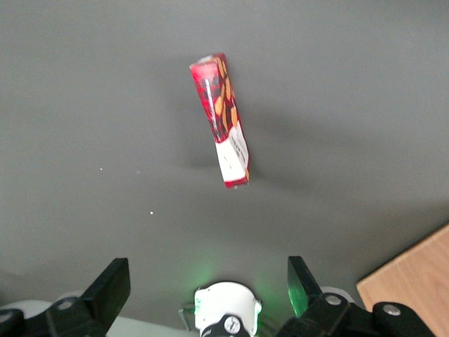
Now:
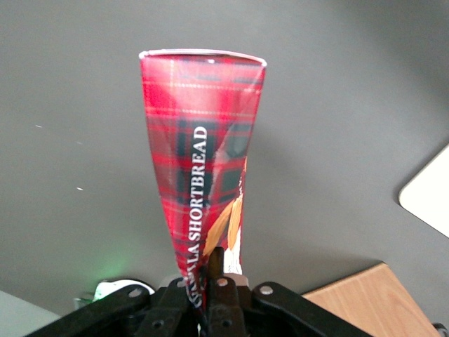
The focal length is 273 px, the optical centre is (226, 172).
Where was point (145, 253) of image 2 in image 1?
[228, 254]
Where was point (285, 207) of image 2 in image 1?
[352, 169]
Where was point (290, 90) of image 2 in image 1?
[319, 48]
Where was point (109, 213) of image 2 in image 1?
[184, 226]
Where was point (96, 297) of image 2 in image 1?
[196, 305]
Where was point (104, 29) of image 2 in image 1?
[125, 62]
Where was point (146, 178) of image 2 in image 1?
[207, 184]
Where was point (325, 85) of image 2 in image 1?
[356, 27]
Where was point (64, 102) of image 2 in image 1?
[114, 140]
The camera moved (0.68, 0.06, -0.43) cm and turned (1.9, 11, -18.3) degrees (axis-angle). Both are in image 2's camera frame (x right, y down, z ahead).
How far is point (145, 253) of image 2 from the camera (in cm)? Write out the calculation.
Match in image 1: (228, 254)
Lens distortion: small
Corrected for the turn = (228, 254) rotated by (-1.9, -11, 18.3) degrees = (147, 254)
Shift in x = 147 - 145 = 2 px, too small to triangulate
Depth ≈ 67.1 cm
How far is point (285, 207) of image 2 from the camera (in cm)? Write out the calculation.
Match in image 1: (352, 169)
Lens distortion: small
Corrected for the turn = (352, 169) rotated by (-1.9, -11, 18.3) degrees = (288, 207)
Shift in x = 288 - 285 = 3 px, too small to triangulate
Depth ≈ 60.4 cm
